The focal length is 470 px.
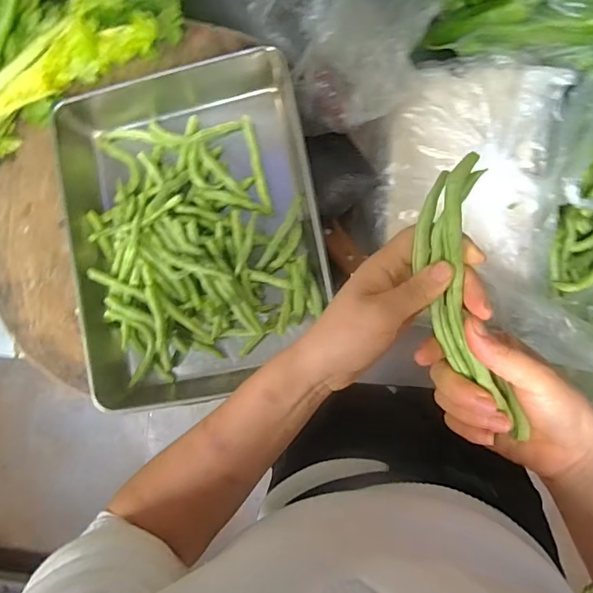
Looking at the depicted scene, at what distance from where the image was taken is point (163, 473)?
363 millimetres

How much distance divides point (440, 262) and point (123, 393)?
391 millimetres

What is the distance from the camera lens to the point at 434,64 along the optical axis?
52.4 cm

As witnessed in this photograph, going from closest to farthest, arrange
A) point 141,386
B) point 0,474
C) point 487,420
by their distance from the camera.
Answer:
point 487,420 → point 141,386 → point 0,474

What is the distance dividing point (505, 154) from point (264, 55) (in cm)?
27.2

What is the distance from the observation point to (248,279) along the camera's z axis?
1.703 ft

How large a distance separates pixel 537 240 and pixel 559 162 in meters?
0.084

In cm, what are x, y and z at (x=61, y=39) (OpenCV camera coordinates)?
(-26.9, -29.4, 54.2)

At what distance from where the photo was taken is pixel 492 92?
49.9 centimetres

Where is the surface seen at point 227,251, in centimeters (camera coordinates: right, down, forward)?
(-7.5, -5.0, 51.9)

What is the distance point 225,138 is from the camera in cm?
55.0

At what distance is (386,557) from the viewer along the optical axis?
0.820ft

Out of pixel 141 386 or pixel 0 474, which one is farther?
pixel 0 474

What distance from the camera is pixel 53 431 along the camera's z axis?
4.489 ft

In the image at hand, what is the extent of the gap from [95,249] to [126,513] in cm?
31.5

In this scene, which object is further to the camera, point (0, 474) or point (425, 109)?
point (0, 474)

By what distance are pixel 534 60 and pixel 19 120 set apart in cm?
59.5

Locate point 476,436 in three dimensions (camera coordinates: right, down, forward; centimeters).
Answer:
(12.3, 9.6, 32.3)

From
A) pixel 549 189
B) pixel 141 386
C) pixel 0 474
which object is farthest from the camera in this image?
pixel 0 474

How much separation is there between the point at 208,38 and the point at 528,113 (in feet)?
1.227

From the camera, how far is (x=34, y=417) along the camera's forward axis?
1353 millimetres

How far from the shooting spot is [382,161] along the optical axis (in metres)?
0.549

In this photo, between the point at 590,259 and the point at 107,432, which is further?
the point at 107,432
